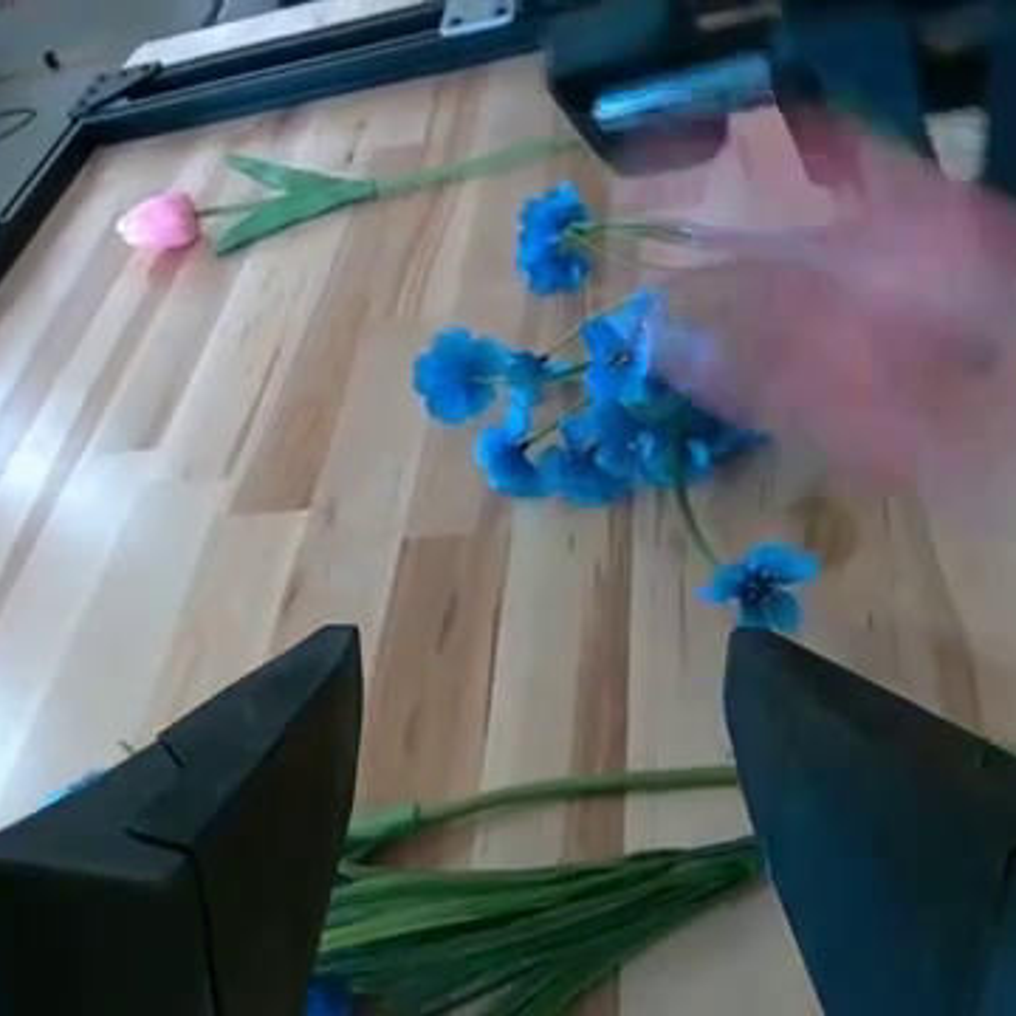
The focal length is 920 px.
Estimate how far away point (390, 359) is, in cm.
42.8
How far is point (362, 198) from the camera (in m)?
0.531
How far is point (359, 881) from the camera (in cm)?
24.6
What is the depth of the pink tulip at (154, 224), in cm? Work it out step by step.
Physical size ≈ 4.6 cm
Edge pixels: (120, 233), (194, 215)
Apparent size = √((194 − 120)² + (233 − 215)²) = 76 px
Distance = focal length × physical size ÷ apparent size = 920 × 4.6 ÷ 76 = 55.7 cm
